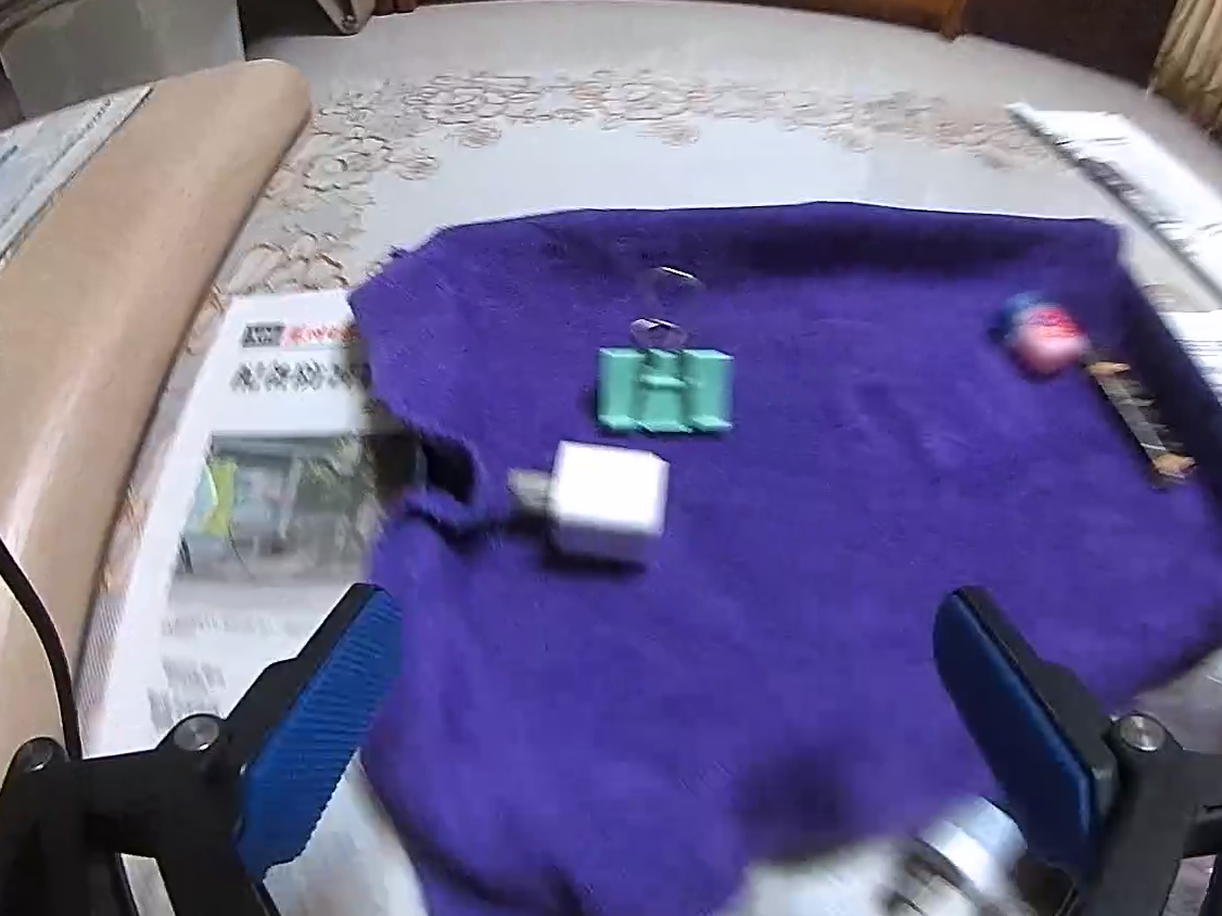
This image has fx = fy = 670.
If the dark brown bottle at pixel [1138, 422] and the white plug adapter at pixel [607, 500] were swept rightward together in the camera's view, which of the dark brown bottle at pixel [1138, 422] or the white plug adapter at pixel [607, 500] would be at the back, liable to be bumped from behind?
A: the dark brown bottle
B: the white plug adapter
B: the white plug adapter
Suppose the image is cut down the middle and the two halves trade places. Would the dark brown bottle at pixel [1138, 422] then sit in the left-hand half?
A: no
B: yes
B: yes
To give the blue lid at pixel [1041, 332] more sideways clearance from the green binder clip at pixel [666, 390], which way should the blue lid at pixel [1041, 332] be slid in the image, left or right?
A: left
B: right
B: right
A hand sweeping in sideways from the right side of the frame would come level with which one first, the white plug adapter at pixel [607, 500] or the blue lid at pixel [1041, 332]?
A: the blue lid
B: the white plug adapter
A: the blue lid
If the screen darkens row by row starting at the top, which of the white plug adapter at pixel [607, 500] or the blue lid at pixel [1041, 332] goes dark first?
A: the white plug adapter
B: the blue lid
B: the blue lid
